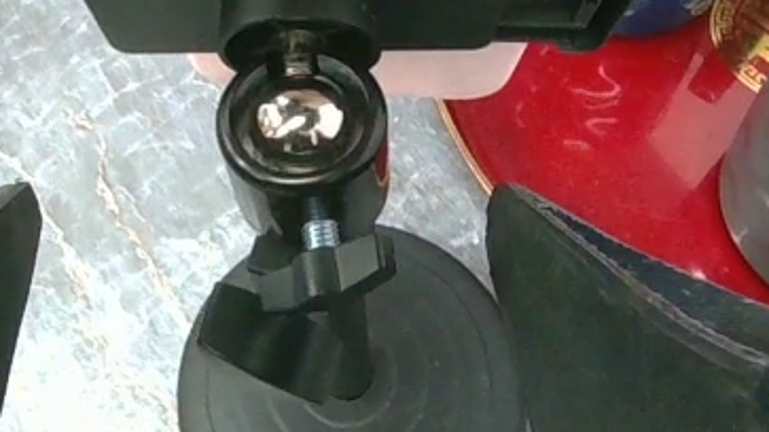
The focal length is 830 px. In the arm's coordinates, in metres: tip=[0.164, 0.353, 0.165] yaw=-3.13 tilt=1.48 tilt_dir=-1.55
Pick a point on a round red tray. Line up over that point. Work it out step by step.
Round red tray: at (617, 132)
Spot straight below the gripper: (260, 208)
Gap right in the image ~ 0.116 m
Gap up in the image ~ 0.095 m
Image right, in the arm's axes = (cos(yaw), sin(yaw)) = (cos(-3.13), sin(-3.13)) = (-1.000, -0.012)
Image up, in the arm's axes = (-sin(yaw), cos(yaw)) = (0.012, -1.000)
Move = gap right * image right + gap up * image up = 0.116 * (-1.000, -0.012) + 0.095 * (0.012, -1.000) = (-0.115, -0.096) m
Target = tip + move = (0.164, 0.353) + (-0.115, -0.096) = (0.049, 0.257) m
Distance to move = sqrt((-0.115)**2 + (-0.096)**2) = 0.150 m
Lined up to begin with (within 0.02 m)? 0.150 >= 0.02, so no
